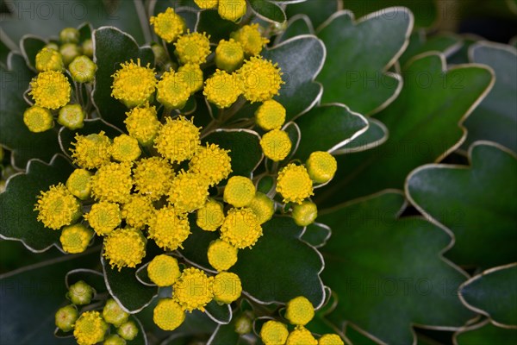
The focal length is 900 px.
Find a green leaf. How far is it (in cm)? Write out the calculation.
Pixel: (413, 127)
Edges: (328, 203), (483, 66)
Size in the image = √((483 - 328)² + (203 - 66)²) = 207 px
True size ≈ 3.6 cm
Depth = focal length · true size / size in the image = 900 · 3.6 / 207 = 15.7 cm
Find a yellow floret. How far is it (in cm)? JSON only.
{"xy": [133, 84], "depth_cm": 12.4}
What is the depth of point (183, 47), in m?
0.13
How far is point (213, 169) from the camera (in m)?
0.12
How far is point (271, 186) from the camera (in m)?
0.13
